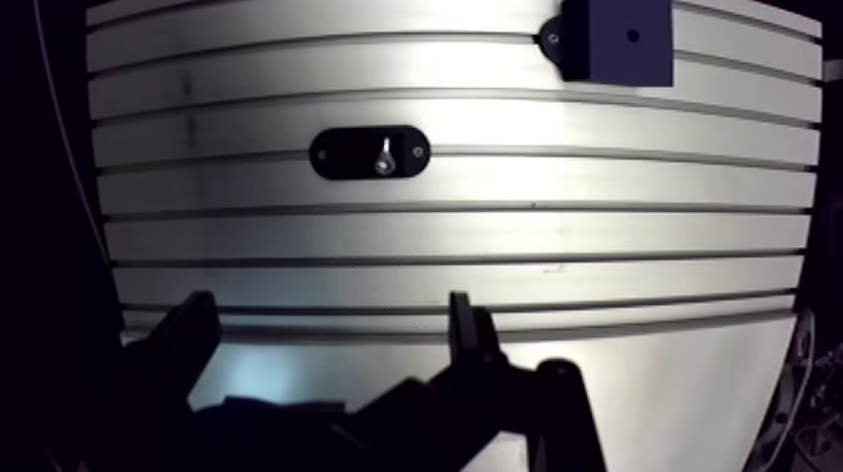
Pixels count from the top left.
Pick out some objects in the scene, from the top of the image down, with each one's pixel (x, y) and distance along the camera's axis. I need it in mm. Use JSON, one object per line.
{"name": "black box", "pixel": [629, 43], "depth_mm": 316}
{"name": "black oval mounting plate", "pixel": [394, 151], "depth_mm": 398}

